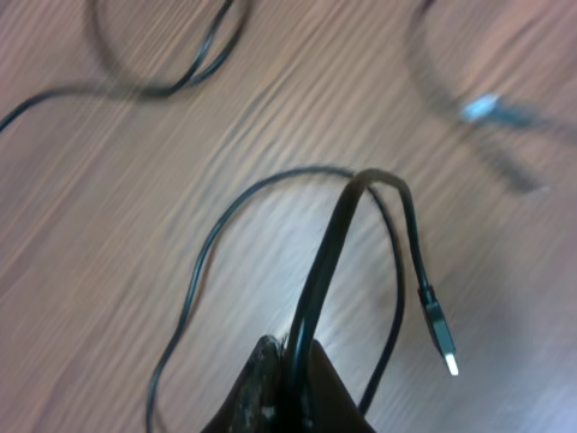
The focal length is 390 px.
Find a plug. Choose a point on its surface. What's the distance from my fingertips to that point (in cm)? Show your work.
Where the fingertips would meet: at (297, 358), depth: about 9.5 cm
Plug: at (430, 306), depth: about 26.9 cm
Ahead = object depth - fingertip depth = 26.9 - 9.5 = 17.4 cm
Right of the fingertips: about 9.2 cm
Down from the fingertips: about 2.8 cm
Straight-line distance = sqrt(ahead^2 + right^2 + down^2) = sqrt(17.4^2 + 9.2^2 + 2.8^2) = 19.9 cm
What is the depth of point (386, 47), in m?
0.295
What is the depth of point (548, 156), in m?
0.269
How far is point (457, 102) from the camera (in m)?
0.282
